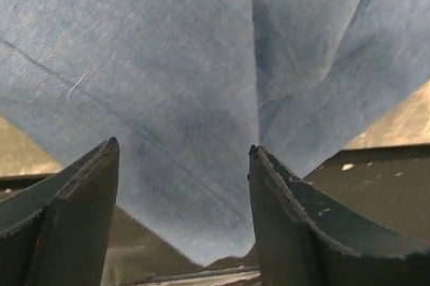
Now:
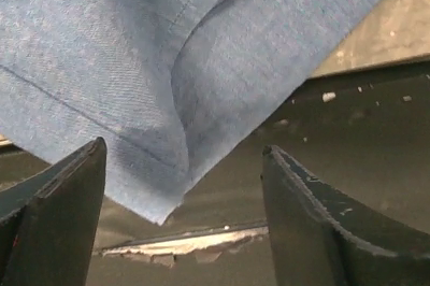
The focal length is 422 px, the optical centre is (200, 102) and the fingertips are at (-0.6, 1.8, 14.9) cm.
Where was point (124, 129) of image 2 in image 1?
[215, 185]
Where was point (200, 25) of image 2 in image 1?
[271, 101]
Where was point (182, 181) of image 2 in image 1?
[242, 231]
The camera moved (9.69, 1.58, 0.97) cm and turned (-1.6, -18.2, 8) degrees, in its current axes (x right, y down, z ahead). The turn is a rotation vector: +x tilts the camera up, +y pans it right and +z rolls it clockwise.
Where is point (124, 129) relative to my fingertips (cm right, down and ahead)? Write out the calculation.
In image 1: (215, 185)
Lens distortion: small
With the camera's turn undone = (215, 185) rotated by (1.6, 18.2, -8) degrees = (366, 165)
Disparity in x = 366 - 124 = 242 px
Pixels from centre = 366 - 200 = 166 px
Depth = (focal length · move right - pixels from centre · move ahead) / disparity = (422 · 9.69 - 166 · 0.97) / 242 = (4089.18 - 161.02) / 242 = 3928.16 / 242 = 16.2 cm
Right of the camera = (x - centre x) · depth / focal length = (124 - 200) · 16.2 / 422 = -2.9 cm
Down from the camera = (y - centre y) · depth / focal length = (129 - 102) · 16.2 / 422 = 1.0 cm
From the fingertips = (right, down, depth) - fingertips = (-2.9, 1.0, 16.2) - (-0.6, 1.8, 14.9) = (-2.3, -0.8, 1.3) cm
Between the fingers? maybe
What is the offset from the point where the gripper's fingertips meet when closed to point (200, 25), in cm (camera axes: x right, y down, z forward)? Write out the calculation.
In image 1: (271, 101)
Lens distortion: small
With the camera's turn undone = (271, 101) rotated by (1.6, 18.2, -8) degrees = (420, 67)
Disparity in x = 420 - 200 = 220 px
Pixels from centre = 420 - 200 = 220 px
Depth = (focal length · move right - pixels from centre · move ahead) / disparity = (422 · 9.69 - 220 · 0.97) / 220 = (4089.18 - 213.4) / 220 = 3875.78 / 220 = 17.6 cm
Right of the camera = (x - centre x) · depth / focal length = (200 - 200) · 17.6 / 422 = 0.0 cm
Down from the camera = (y - centre y) · depth / focal length = (25 - 102) · 17.6 / 422 = -3.2 cm
From the fingertips = (right, down, depth) - fingertips = (0.0, -3.2, 17.6) - (-0.6, 1.8, 14.9) = (0.6, -5.0, 2.7) cm
Between the fingers? no
